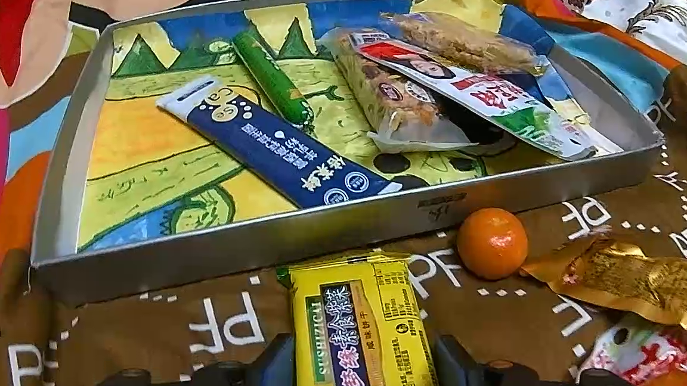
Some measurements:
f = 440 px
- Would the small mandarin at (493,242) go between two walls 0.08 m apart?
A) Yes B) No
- A
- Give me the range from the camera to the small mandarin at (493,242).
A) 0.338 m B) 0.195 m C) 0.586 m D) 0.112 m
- B
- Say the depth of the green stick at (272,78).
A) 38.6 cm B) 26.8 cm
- B
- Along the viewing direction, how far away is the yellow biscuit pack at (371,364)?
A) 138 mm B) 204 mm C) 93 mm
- A
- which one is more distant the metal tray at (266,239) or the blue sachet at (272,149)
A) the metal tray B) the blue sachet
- B
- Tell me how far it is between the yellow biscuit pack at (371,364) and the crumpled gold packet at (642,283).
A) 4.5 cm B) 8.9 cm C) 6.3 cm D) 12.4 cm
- D
